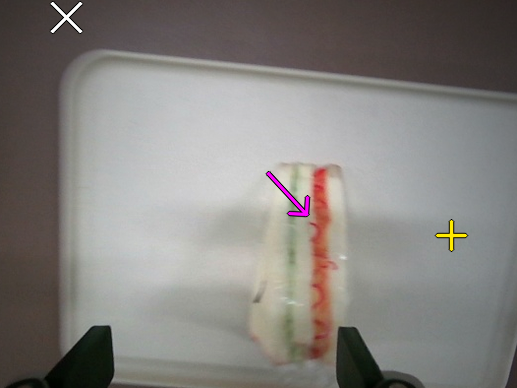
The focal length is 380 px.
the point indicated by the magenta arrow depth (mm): 250
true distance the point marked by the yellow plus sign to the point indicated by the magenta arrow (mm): 141
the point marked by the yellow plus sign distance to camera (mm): 309
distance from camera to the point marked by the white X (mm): 283
